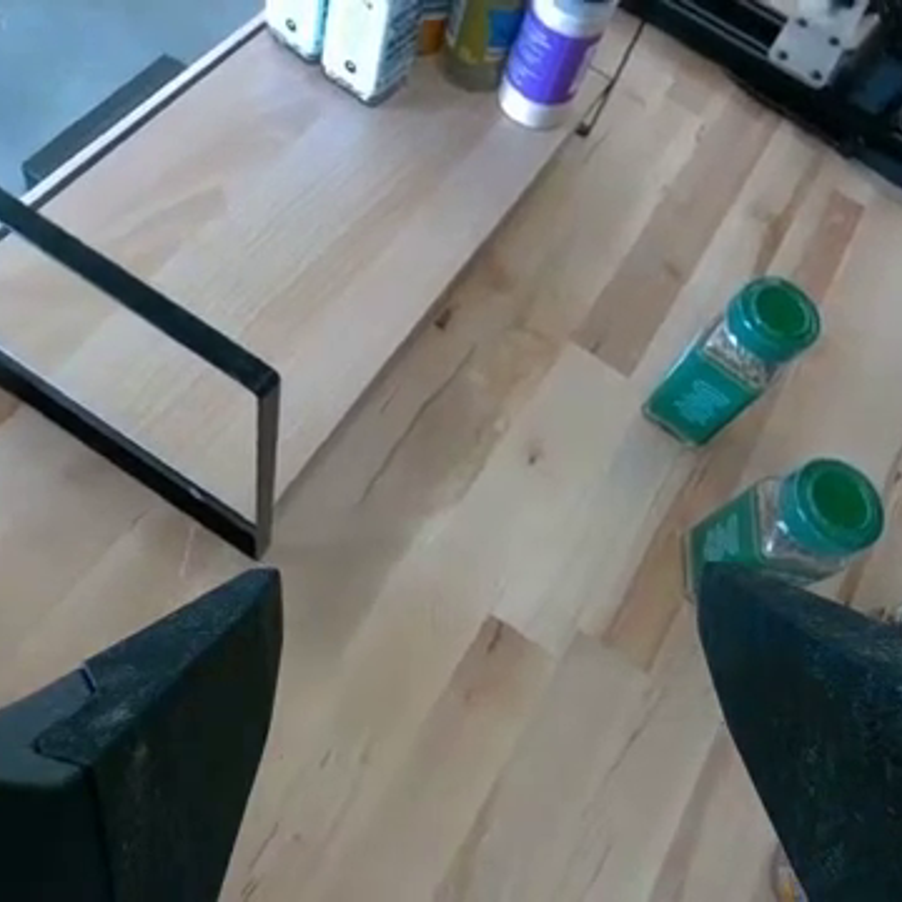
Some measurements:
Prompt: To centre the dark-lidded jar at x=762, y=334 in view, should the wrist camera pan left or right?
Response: right

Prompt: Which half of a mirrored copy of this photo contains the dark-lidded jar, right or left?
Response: left

